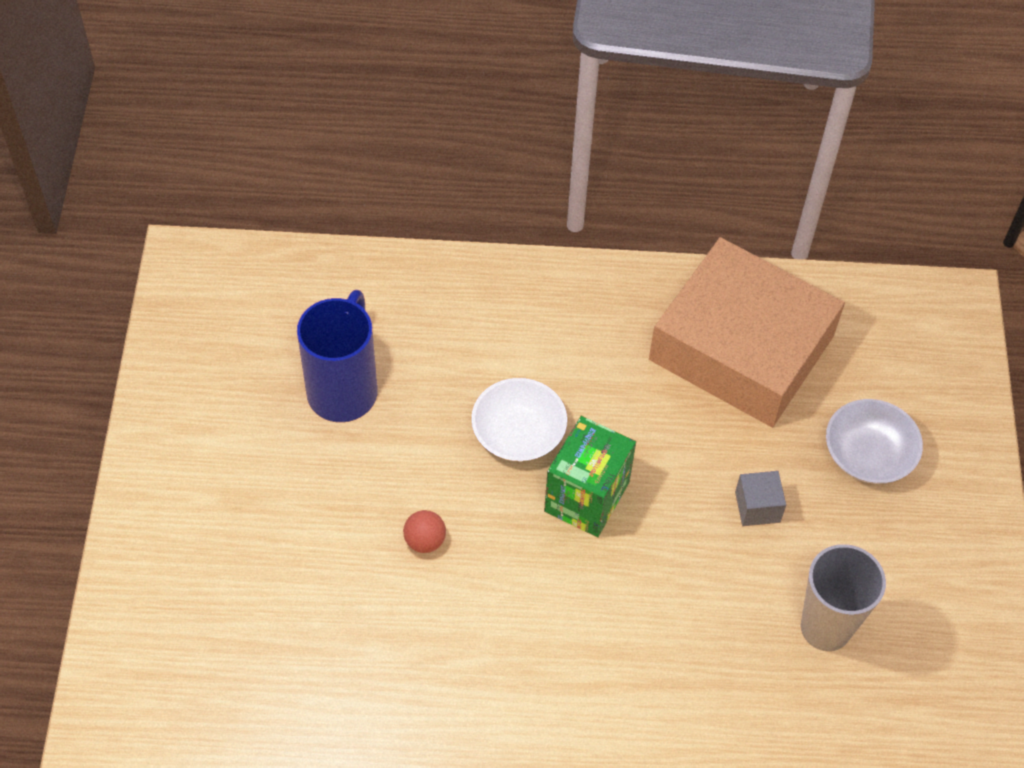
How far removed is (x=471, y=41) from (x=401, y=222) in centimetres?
42.6

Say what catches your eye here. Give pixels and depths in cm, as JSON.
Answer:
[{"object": "box", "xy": [589, 476], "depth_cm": 156.0}, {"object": "cup", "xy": [842, 589], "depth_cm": 155.6}]

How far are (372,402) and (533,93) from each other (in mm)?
1496

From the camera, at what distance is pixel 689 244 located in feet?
9.52

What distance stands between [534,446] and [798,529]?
263mm

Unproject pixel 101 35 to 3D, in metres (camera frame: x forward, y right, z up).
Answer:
(3.117, -0.741, 0.629)

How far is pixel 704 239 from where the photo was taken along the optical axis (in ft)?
9.54

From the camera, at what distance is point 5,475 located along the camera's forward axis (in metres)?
2.64

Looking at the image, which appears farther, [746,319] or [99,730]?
[746,319]

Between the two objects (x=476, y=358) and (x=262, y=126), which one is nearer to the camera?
(x=476, y=358)

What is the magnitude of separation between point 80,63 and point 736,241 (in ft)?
3.82

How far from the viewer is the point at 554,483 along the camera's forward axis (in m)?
1.57

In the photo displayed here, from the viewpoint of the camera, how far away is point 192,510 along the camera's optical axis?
1.62 m

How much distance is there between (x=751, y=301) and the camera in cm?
168.8

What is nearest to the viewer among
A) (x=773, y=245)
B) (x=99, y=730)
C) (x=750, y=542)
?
(x=99, y=730)

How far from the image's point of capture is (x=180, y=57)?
3094 mm

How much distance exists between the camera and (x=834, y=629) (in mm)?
1509

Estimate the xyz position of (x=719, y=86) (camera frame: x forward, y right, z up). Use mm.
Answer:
(3087, 371, 532)
